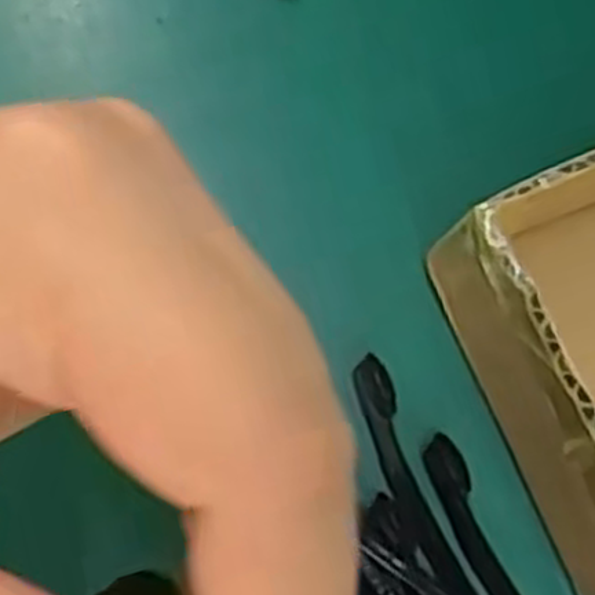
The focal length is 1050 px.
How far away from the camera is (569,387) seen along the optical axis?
0.661ft

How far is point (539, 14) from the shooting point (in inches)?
10.79

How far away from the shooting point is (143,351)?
0.10 meters

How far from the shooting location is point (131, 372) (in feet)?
0.34

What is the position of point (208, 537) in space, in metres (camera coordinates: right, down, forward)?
(-0.009, 0.024, 0.107)

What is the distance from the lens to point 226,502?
0.11 m

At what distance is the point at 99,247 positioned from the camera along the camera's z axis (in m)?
0.10

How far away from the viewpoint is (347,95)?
0.875ft

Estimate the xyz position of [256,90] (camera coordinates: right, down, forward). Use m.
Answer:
(-0.010, -0.053, 0.266)

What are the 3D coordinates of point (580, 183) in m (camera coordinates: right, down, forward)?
(0.068, -0.028, 0.257)

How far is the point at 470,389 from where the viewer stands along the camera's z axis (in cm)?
25.5

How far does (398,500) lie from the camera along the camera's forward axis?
0.24 m
